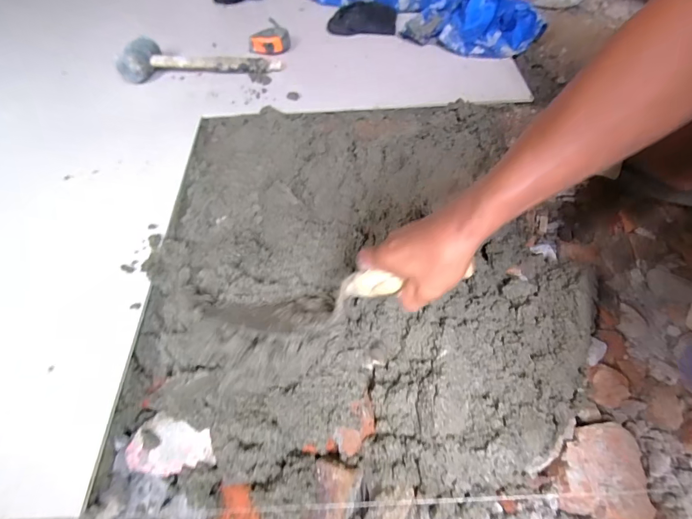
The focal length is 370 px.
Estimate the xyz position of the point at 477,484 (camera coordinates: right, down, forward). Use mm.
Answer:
(126, 215, 358)

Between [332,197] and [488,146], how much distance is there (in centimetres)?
24.8

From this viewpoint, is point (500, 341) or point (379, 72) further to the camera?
point (379, 72)

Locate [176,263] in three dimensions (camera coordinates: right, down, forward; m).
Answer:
(-0.227, 0.005, 0.499)

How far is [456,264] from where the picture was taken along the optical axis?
0.32 meters

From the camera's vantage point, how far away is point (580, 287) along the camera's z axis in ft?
1.43

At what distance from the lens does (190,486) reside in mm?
372

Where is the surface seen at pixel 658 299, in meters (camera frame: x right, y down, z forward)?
(0.409, 0.053, 0.489)

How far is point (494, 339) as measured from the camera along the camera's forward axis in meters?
0.44

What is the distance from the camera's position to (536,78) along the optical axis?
2.319 feet

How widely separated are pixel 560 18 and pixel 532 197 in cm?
87.3

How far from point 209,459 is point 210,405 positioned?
58 millimetres

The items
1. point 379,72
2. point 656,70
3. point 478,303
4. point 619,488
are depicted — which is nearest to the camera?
point 656,70

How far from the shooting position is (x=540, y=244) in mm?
526

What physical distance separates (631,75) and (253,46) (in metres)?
0.74

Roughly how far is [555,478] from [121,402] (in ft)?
1.53

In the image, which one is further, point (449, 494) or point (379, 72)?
point (379, 72)

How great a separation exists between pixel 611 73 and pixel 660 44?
0.03m

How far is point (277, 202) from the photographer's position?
20.50 inches

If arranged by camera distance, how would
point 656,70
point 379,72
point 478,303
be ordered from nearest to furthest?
point 656,70 → point 478,303 → point 379,72

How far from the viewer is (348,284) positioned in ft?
1.24

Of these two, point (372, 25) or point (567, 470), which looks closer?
point (567, 470)

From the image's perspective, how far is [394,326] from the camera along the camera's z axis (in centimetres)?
44.4
